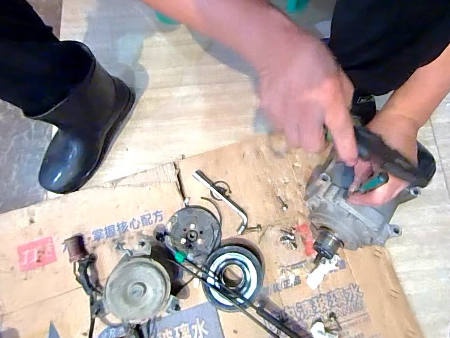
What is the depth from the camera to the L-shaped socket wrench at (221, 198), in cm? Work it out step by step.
Edge pixels: (197, 169), (245, 230)
Real size across the view ≈ 14.7 cm
Size in pixels = √((245 - 197)² + (230 - 169)²) = 78 px
Focal length ≈ 260 px
Depth = focal length · real size / size in pixels = 260 · 14.7 / 78 = 49.0 cm
